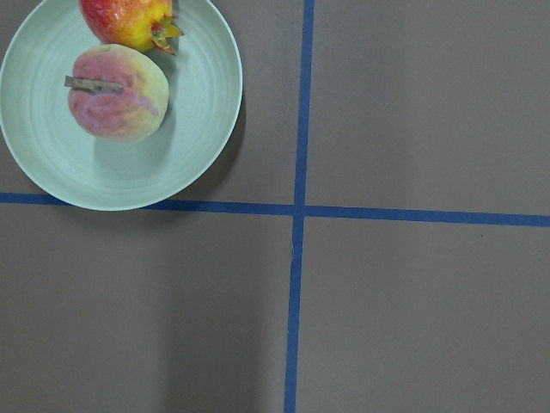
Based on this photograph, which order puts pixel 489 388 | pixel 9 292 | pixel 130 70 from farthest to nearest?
1. pixel 9 292
2. pixel 489 388
3. pixel 130 70

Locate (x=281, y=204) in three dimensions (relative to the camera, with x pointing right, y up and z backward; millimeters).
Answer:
(6, 1, -377)

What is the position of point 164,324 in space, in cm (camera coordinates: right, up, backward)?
(-10.4, -11.2, -37.1)

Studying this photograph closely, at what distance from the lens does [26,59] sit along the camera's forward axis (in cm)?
37.5

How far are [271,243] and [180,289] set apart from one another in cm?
9.6

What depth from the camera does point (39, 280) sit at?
0.379 meters

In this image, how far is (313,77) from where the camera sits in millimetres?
387

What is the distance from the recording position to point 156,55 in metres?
0.388

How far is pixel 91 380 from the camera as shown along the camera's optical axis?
369mm

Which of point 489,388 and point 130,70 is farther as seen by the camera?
point 489,388

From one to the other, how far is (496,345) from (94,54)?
428 millimetres

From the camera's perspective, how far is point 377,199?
14.73 inches

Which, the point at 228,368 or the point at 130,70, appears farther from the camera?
the point at 228,368

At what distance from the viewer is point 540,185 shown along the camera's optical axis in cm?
37.0

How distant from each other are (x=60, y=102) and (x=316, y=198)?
266mm

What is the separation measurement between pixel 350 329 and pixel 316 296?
4.3 centimetres

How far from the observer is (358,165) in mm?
378

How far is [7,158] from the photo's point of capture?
392 mm

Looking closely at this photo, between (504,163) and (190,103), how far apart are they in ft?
0.998

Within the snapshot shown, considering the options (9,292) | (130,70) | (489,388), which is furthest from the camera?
(9,292)

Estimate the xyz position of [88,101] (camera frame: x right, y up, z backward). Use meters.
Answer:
(-0.149, 0.082, -0.317)

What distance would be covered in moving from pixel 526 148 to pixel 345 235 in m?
0.190

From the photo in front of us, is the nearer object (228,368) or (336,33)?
(228,368)
